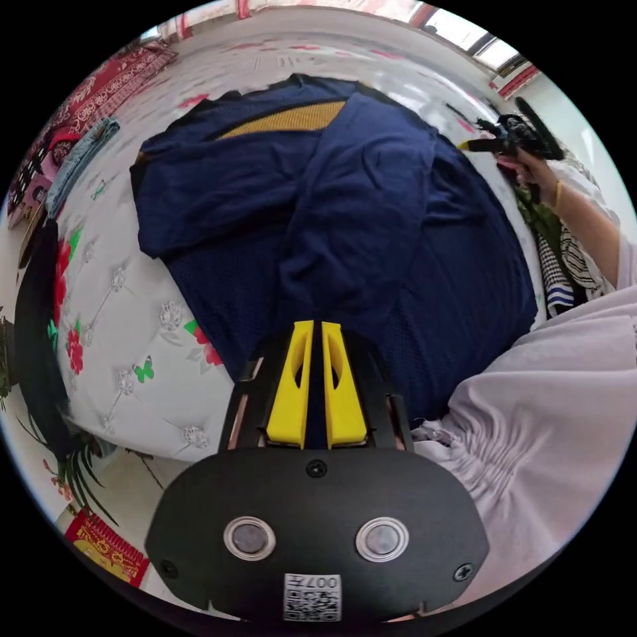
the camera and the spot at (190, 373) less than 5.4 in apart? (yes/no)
No

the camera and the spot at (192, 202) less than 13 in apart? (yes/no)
Yes

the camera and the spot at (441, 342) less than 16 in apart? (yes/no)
Yes

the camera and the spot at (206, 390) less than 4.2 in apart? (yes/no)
No

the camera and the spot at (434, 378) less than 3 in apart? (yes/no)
No

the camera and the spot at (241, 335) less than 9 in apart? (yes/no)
Yes

